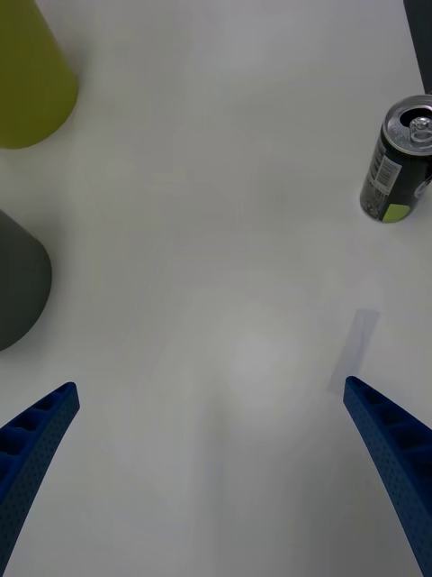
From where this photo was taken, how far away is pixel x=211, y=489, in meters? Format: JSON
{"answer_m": 0.306}

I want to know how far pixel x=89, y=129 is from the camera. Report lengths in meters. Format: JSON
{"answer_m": 0.467}

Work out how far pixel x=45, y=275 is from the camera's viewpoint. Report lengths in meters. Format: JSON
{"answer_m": 0.397}

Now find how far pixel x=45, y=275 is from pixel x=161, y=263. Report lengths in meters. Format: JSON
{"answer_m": 0.135}

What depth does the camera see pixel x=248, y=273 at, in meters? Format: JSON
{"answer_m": 0.358}

